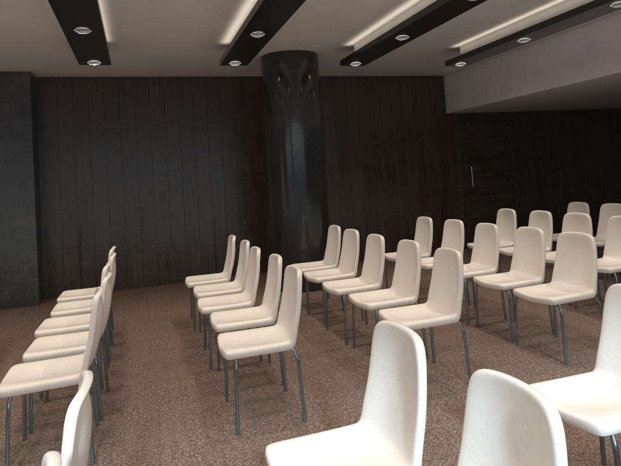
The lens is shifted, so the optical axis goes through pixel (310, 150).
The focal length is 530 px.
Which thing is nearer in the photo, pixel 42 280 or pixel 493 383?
pixel 493 383

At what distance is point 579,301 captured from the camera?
5.55 meters

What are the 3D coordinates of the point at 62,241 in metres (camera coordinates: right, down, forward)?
(-3.54, 1.29, 7.59)

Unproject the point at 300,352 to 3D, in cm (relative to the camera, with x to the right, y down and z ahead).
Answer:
(-9, 172, 452)

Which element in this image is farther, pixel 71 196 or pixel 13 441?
pixel 71 196

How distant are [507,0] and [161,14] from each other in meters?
3.49

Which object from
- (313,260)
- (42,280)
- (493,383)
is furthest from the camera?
(42,280)

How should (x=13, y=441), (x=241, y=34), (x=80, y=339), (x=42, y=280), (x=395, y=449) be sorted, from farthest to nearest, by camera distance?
(x=42, y=280) → (x=241, y=34) → (x=80, y=339) → (x=13, y=441) → (x=395, y=449)

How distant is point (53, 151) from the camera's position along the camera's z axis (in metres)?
7.63

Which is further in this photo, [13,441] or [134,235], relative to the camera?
[134,235]

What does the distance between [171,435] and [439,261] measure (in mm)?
2168

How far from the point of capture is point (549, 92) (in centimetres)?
761

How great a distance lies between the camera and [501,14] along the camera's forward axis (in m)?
5.93

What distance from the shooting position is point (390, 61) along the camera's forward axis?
26.7ft

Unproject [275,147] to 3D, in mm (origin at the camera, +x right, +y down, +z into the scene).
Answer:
(-468, -49, 7015)

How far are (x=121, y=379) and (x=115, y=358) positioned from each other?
58cm

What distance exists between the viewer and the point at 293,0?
431 cm

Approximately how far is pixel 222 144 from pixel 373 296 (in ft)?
15.0

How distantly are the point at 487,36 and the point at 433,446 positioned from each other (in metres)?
5.26

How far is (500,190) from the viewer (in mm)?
9979

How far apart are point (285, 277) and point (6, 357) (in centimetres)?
309

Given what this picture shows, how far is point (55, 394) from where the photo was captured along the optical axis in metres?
3.95

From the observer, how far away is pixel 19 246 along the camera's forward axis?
23.2 feet
